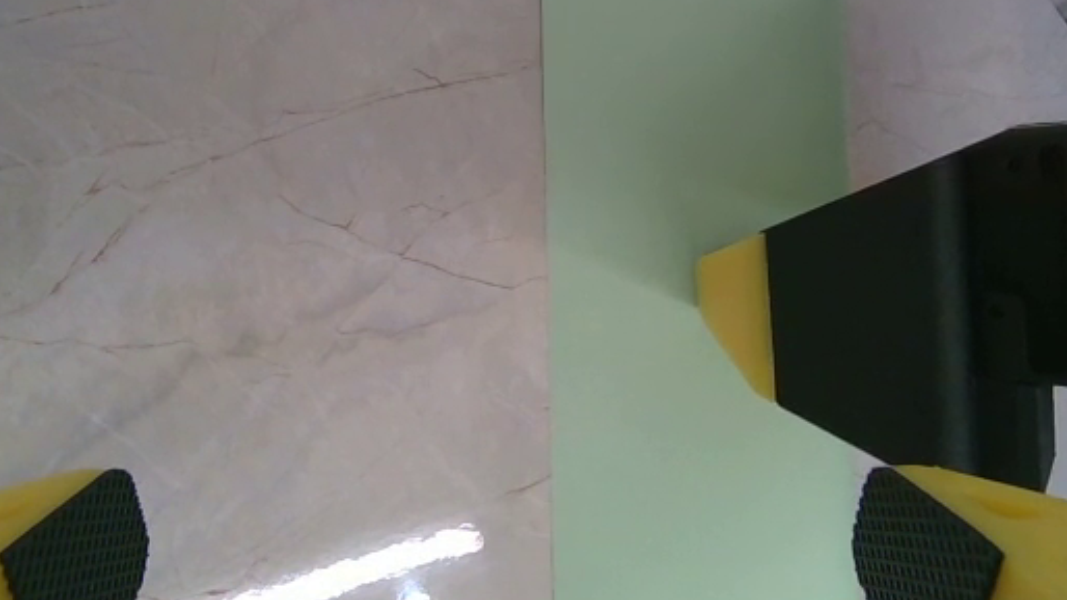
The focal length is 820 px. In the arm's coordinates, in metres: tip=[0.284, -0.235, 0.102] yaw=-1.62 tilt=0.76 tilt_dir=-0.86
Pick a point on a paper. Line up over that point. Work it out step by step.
Paper: at (690, 96)
Where the gripper would land: (252, 395)
Error right in the image ≈ 0.122 m
Error up in the image ≈ 0.070 m
Image right, in the arm's axes = (cos(yaw), sin(yaw)) = (cos(-1.62), sin(-1.62)) = (-0.049, -0.999)
Image up, in the arm's axes = (-sin(yaw), cos(yaw)) = (0.999, -0.049)
Move = error right · image right + error up · image up = 0.122 · (-0.049, -0.999) + 0.070 · (0.999, -0.049) = (0.064, -0.125) m
Goal = tip + move = (0.284, -0.235) + (0.064, -0.125) = (0.348, -0.360) m
Length of the move = √(0.064² + (-0.125)²) = 0.140 m
Lined up before the move (within 0.02 m)? 0.140 ≥ 0.02, so no
